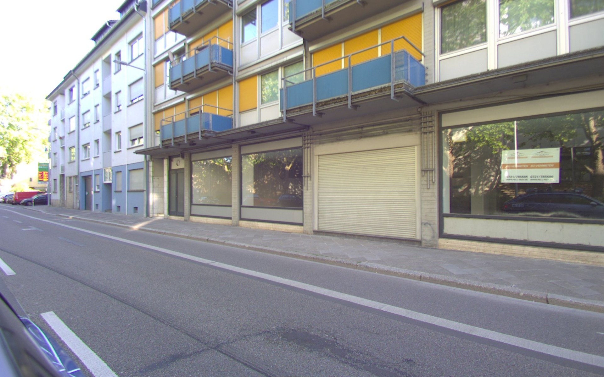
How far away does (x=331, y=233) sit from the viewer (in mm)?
9941

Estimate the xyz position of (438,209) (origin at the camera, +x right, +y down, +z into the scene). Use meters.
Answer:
(3.49, 0.53, 7.74)

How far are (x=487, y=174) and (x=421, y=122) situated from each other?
5.63 m

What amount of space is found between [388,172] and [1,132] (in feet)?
306

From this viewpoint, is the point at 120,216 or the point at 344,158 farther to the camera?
the point at 120,216

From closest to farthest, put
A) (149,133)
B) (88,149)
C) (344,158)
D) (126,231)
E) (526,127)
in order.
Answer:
(526,127) → (344,158) → (126,231) → (149,133) → (88,149)

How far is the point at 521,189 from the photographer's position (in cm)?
1815

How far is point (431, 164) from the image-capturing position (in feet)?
25.8

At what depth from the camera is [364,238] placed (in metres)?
9.19

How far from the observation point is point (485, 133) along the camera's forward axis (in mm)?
8529

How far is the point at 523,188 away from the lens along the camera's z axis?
712 inches

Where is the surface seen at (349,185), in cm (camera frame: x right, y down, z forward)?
(161, -6, 961)

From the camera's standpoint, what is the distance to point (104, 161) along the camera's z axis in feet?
79.6

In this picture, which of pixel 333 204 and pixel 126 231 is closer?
pixel 333 204

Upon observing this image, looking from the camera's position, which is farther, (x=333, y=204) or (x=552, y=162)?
(x=333, y=204)

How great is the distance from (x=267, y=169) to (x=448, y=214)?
13.4m

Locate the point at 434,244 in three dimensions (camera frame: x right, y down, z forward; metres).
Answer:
(3.41, 1.38, 7.80)

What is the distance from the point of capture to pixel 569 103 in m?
6.22

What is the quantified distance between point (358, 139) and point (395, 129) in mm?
1223

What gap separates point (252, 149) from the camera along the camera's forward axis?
12.6 metres

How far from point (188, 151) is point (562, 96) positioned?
14147 millimetres

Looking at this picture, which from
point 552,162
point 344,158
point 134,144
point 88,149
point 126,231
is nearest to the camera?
point 552,162

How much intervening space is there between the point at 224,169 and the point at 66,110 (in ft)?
84.2
